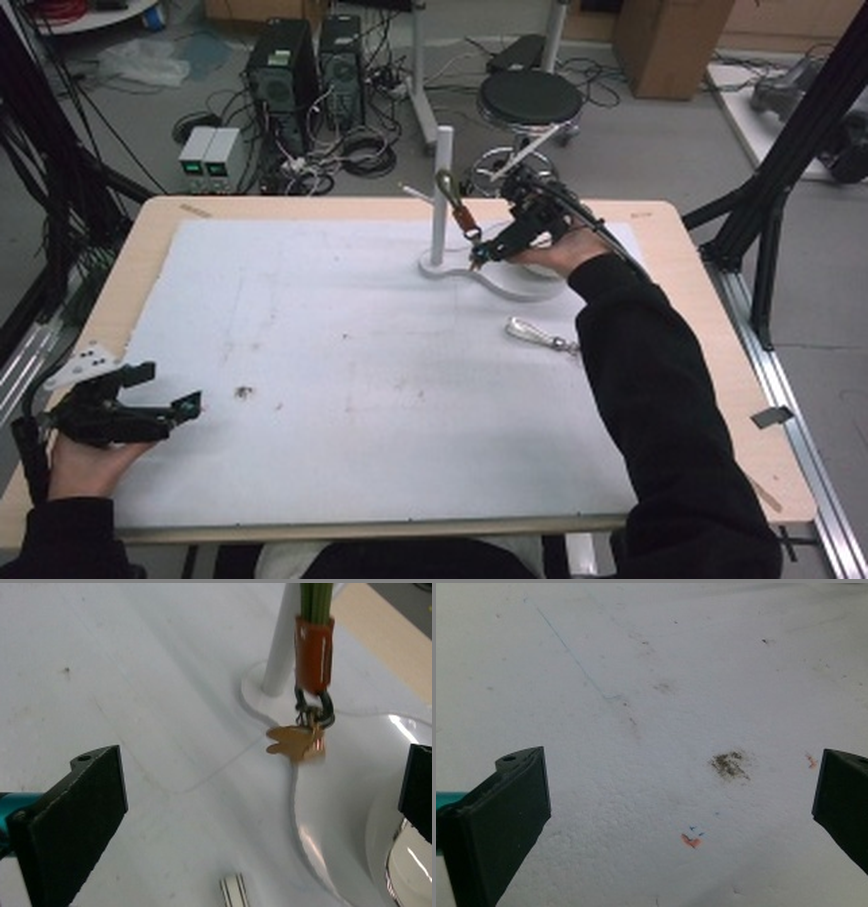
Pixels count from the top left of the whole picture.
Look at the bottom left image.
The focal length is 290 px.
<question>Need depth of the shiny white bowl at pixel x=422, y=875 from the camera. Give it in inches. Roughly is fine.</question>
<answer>8 inches.</answer>
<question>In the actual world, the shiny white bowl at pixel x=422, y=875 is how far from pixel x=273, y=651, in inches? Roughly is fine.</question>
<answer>8 inches.</answer>
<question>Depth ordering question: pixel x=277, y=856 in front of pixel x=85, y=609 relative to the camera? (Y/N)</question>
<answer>Y.</answer>
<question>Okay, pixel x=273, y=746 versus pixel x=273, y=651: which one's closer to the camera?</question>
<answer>Pixel x=273, y=651.</answer>
